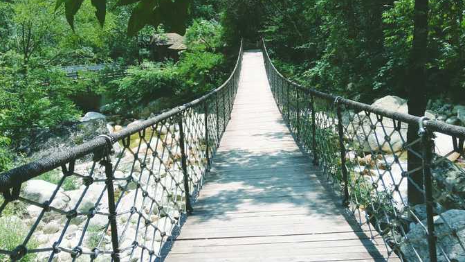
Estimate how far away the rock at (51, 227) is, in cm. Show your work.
Edge pixels: (43, 231), (60, 224)
Real span ≈ 29.4 cm
Span in the image = √((60 − 43)² + (231 − 224)²) = 18 px
Focal length ≈ 360 px
Distance from the camera = focal length × real span / span in the image = 360 × 29.4 / 18 = 588.0 cm
